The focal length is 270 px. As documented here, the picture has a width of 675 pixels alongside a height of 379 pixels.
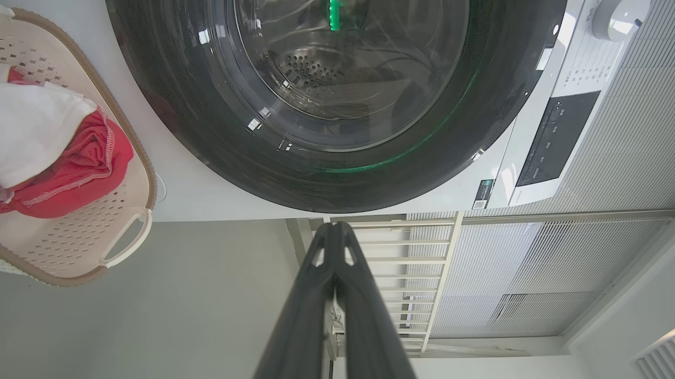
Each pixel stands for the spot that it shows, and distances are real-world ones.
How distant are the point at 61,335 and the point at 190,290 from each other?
38.7 cm

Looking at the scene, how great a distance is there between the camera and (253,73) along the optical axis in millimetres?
403

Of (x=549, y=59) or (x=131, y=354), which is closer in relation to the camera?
(x=549, y=59)

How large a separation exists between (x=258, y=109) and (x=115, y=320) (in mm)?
540

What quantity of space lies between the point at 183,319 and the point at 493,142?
0.892 meters

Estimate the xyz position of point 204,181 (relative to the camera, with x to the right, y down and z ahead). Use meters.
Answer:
(-0.233, -0.013, 0.473)

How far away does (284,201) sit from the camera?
17.69 inches

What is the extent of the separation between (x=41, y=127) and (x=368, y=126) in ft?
1.388

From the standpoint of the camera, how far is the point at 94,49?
37.6cm

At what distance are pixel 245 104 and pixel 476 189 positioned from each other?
384 mm

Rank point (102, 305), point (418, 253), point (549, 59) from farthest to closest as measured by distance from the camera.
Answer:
point (418, 253) > point (102, 305) > point (549, 59)

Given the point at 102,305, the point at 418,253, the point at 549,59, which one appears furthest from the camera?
the point at 418,253

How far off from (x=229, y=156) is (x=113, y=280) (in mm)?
402

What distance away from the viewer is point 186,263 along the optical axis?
780 mm

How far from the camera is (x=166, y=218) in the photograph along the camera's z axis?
52.9 cm

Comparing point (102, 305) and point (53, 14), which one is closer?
point (53, 14)

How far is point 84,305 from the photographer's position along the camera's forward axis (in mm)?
467

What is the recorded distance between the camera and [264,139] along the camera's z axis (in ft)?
1.454

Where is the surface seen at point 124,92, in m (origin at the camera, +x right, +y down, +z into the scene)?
(-0.321, -0.148, 0.401)

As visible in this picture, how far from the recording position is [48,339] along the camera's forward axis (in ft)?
1.308

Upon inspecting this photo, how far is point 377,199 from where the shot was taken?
437 mm

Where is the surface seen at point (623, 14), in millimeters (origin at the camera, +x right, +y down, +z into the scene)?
(346, -213, 314)
